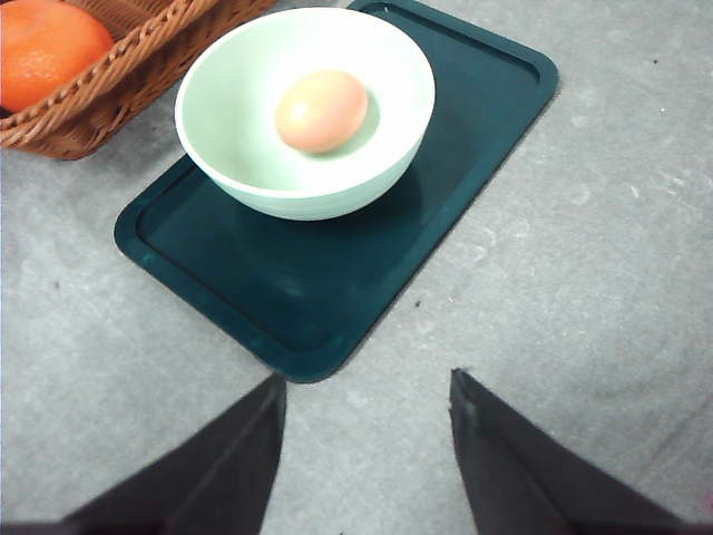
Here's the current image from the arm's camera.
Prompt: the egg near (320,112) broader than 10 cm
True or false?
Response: False.

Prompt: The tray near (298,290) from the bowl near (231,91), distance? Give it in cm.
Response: 12.1 cm.

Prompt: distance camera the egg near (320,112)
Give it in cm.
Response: 28.3 cm.

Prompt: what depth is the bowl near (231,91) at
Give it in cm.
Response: 28.9 cm.

